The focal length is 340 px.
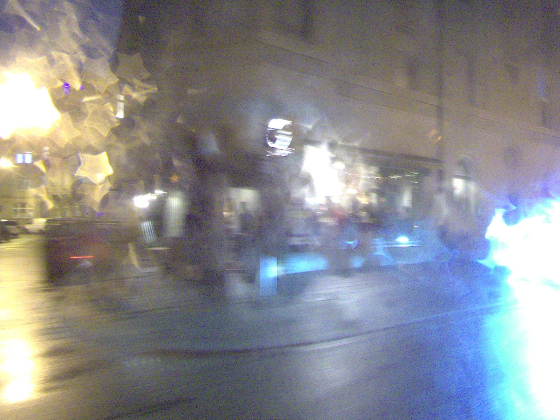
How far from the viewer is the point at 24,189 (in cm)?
4873

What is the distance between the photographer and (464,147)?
12.7 m

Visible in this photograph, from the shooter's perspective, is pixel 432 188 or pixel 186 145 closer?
pixel 186 145

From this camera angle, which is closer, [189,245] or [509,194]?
[189,245]

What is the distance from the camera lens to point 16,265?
1125 cm

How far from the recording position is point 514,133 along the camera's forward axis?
47.3ft

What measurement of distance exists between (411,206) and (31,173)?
2136 inches

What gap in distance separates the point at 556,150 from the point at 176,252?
1780 cm

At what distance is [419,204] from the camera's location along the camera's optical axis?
37.4 feet

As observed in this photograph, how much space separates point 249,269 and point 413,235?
710 centimetres

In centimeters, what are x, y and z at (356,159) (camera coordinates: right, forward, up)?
(222, 997, 142)

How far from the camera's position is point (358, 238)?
10520 millimetres

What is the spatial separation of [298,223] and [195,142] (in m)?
3.11

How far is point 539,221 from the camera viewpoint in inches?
599

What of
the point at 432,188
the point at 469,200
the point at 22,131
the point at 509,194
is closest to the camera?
the point at 432,188

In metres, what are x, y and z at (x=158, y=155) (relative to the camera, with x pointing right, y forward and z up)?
(-2.84, 8.09, 1.23)

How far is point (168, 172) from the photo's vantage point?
820cm

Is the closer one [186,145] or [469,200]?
[186,145]

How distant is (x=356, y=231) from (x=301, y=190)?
2902mm

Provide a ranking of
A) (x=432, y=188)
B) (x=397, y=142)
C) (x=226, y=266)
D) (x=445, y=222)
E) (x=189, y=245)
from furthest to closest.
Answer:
(x=432, y=188)
(x=397, y=142)
(x=445, y=222)
(x=226, y=266)
(x=189, y=245)

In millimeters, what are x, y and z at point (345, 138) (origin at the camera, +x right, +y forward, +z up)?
(1867, 9801, 1956)

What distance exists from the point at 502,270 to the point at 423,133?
4696mm

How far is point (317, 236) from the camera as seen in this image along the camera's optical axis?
881 cm
